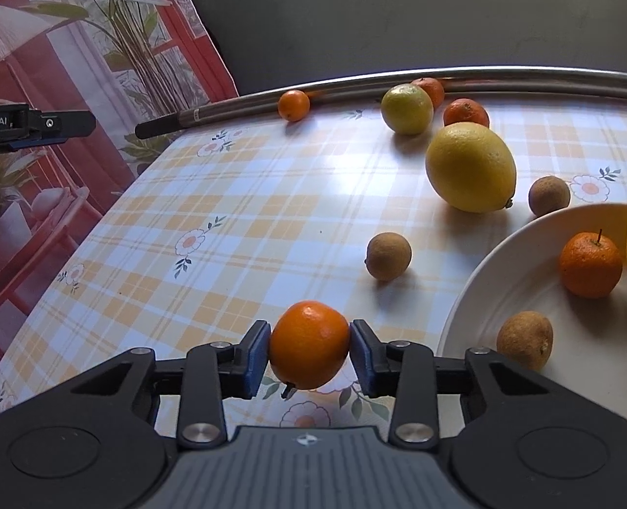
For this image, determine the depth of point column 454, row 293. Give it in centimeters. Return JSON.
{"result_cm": 19.0}

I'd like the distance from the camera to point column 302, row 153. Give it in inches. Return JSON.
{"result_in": 13.6}

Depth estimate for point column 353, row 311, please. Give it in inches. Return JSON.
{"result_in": 8.1}

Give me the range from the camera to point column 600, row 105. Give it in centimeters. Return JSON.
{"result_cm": 24.8}

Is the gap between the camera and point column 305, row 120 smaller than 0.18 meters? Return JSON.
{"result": false}

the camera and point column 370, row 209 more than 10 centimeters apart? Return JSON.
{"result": true}

